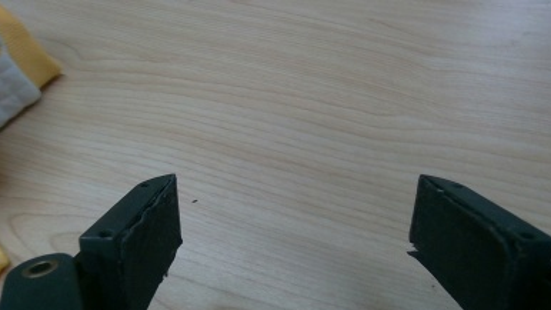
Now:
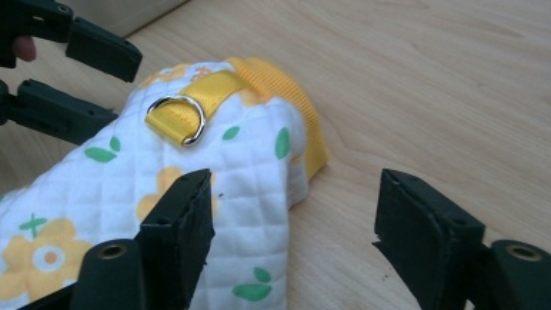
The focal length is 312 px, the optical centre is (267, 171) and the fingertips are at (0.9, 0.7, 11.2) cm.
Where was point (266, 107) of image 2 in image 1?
out of view
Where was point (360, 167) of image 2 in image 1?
[93, 70]
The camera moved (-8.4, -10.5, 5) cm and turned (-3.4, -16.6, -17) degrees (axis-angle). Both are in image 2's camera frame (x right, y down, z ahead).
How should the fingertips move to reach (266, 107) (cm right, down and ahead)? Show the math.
Match in image 1: out of view, so can't triangulate
Depth: about 13.0 cm
Right of the camera = (x - centre x) * depth / focal length = (266 - 267) * 13.0 / 312 = 0.0 cm
Down from the camera = (y - centre y) * depth / focal length = (107 - 171) * 13.0 / 312 = -2.7 cm
Offset = (right, down, depth) - fingertips = (0.0, -2.7, 13.0) - (0.9, 0.7, 11.2) = (-0.9, -3.4, 1.8) cm
Between the fingers? no
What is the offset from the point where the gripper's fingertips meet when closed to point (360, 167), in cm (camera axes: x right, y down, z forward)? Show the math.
Match in image 1: (93, 70)
Lens distortion: small
With the camera's turn undone = (93, 70) rotated by (3.4, 16.6, 17) degrees = (229, 29)
Parallax in y = 29 - 167 = -138 px
Pixels from centre = 29 - 171 = -142 px
Depth = (focal length * move down - pixels from centre * move ahead) / parallax = (312 * (-10.5) - (-142) * 5) / (-138) = (-3276 - (-710)) / (-138) = -2566 / (-138) = 18.6 cm
Right of the camera = (x - centre x) * depth / focal length = (360 - 267) * 18.6 / 312 = 5.5 cm
Down from the camera = (y - centre y) * depth / focal length = (167 - 171) * 18.6 / 312 = -0.2 cm
Offset = (right, down, depth) - fingertips = (5.5, -0.2, 18.6) - (0.9, 0.7, 11.2) = (4.6, -0.9, 7.4) cm
Between the fingers? no
